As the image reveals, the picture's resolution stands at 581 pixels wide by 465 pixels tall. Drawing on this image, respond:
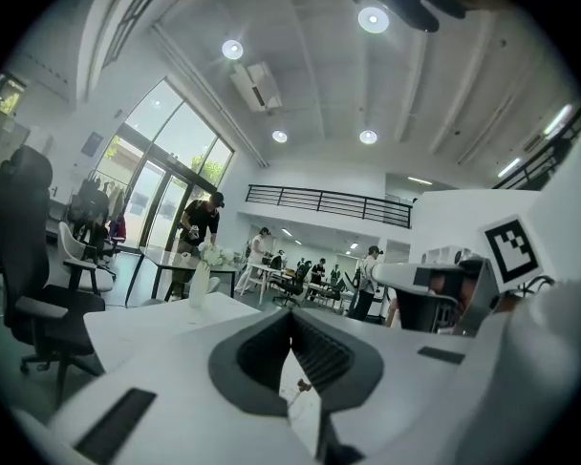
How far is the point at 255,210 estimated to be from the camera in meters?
5.561

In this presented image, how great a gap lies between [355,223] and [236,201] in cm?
454.7

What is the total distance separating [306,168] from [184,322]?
5.989 m

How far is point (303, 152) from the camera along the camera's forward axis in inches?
222.97

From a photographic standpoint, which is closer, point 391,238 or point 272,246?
point 391,238

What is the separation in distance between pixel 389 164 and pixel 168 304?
638.9cm

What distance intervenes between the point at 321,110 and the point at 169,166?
518.2 cm

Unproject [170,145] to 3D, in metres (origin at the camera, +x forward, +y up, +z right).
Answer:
(2.932, 2.448, -3.304)

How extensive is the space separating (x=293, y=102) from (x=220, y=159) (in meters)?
3.364

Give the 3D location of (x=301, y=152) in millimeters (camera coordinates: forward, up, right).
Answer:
(5691, 3428, 479)

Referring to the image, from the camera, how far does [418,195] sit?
203.29 inches

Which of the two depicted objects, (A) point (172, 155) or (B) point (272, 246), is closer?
(A) point (172, 155)

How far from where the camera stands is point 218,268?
5.542ft

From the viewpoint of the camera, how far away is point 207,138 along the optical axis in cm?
404.2

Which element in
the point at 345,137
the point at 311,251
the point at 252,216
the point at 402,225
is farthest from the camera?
the point at 311,251

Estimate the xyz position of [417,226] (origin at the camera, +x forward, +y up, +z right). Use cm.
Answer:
(333.9, 18.0, 358.6)

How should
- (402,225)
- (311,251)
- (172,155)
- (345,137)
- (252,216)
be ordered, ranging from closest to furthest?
(172,155) < (402,225) < (345,137) < (252,216) < (311,251)

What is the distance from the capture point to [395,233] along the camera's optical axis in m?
3.800

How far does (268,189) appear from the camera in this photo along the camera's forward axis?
5801mm

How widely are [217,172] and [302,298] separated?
517.7 cm

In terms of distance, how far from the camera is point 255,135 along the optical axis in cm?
534.7

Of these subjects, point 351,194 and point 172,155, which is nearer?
point 172,155

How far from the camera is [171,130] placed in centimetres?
279.5
